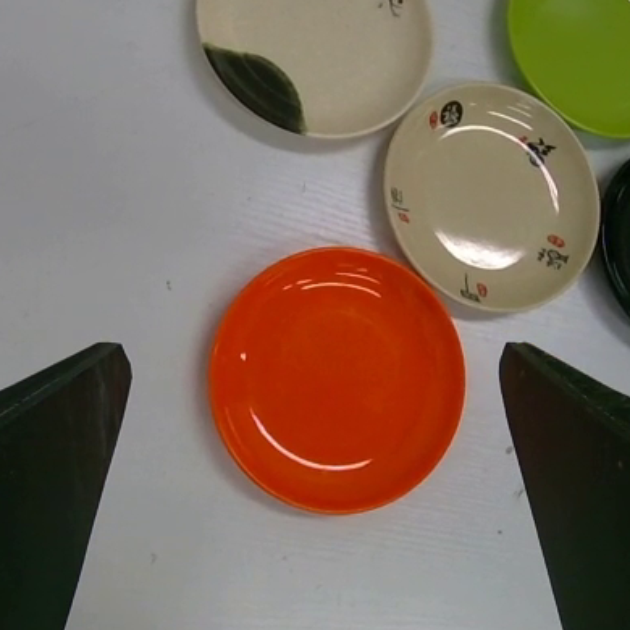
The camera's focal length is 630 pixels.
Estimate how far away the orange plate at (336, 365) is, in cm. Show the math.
True size ≈ 14.8 cm
Opposite edges: (337, 249), (337, 512)
Size in the image = 512 - 249 = 263 px
Depth = focal length × true size / size in the image = 630 × 14.8 / 263 = 35.5 cm
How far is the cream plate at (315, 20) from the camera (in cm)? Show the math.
True size ≈ 15.0 cm
Opposite edges: (197, 2), (430, 48)
Size in the image = √((430 - 197)² + (48 - 2)²) = 237 px
Depth = focal length × true size / size in the image = 630 × 15.0 / 237 = 39.9 cm
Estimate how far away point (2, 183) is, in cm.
34.4
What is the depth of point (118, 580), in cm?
32.8
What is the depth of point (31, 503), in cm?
10.4
